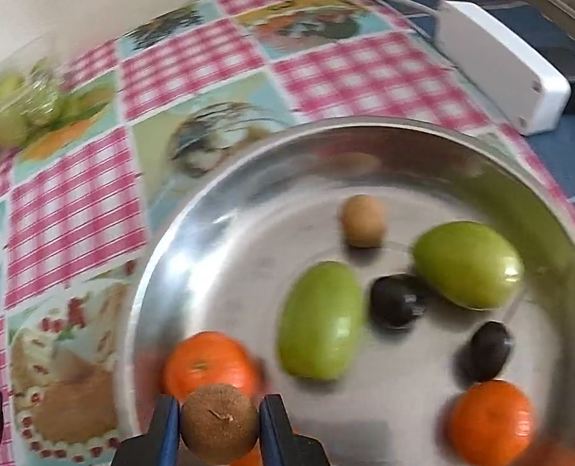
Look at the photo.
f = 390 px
Query: Of the small brown round fruit near (220,421) and the white box near (504,61), which sits deeper in the scene?
(1) the small brown round fruit (2) the white box
Result: (2)
Query: Of the spot at pixel (304,395) and the spot at pixel (414,99), which sits deeper in the scene?
(1) the spot at pixel (414,99) (2) the spot at pixel (304,395)
Result: (1)
Query: Of the spot at pixel (246,113) and the spot at pixel (147,412), which sits deeper in the scene?
(1) the spot at pixel (246,113) (2) the spot at pixel (147,412)
Result: (1)
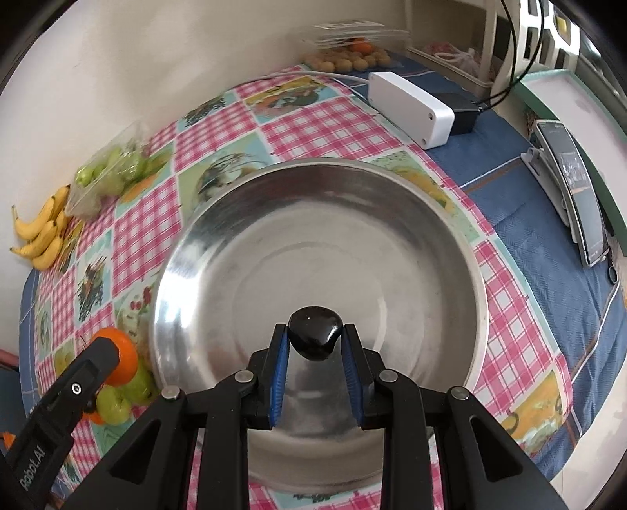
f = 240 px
Query: Of the spot at pixel (201,411) and the dark plum near (314,338), which sits deeper in the scene?
(1) the spot at pixel (201,411) (2) the dark plum near (314,338)
Result: (2)
Query: Of the spot at pixel (401,258) and the spot at pixel (418,137), which sits deeper in the scene?
(1) the spot at pixel (401,258) (2) the spot at pixel (418,137)
Result: (2)
Query: Of the spot at pixel (455,113) and the spot at pixel (453,282), which sits deeper in the scene?
(1) the spot at pixel (453,282) (2) the spot at pixel (455,113)
Result: (2)
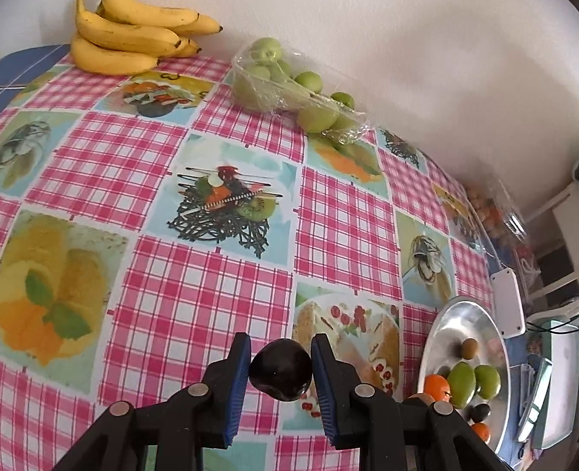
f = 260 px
Query: Of the dark plum near (281,376) and the desk near (196,294), which sits deeper in the scene?
(1) the desk (2) the dark plum
Result: (1)
Query: Of the spot at pixel (143,225) and the spot at pixel (265,196), which sits deeper in the scene?
(1) the spot at pixel (265,196) (2) the spot at pixel (143,225)
Result: (1)
Query: Of the spot at pixel (431,118) and the spot at pixel (446,355), which sits deeper in the scene?
(1) the spot at pixel (431,118) (2) the spot at pixel (446,355)
Result: (1)
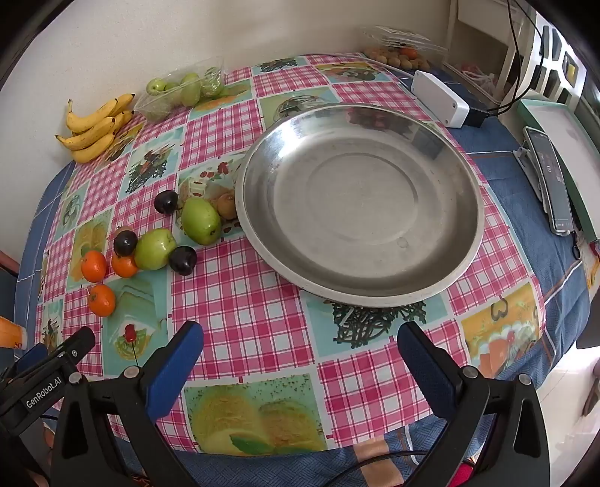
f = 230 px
Query: Of the spot at pixel (348,329) and the metal dish near (360,202), which sits deeper in the scene?
(1) the spot at pixel (348,329) (2) the metal dish near (360,202)
Result: (2)
Query: Of the spot at pixel (401,132) and the spot at pixel (408,430), which sits deeper in the scene?
(1) the spot at pixel (401,132) (2) the spot at pixel (408,430)
Result: (1)
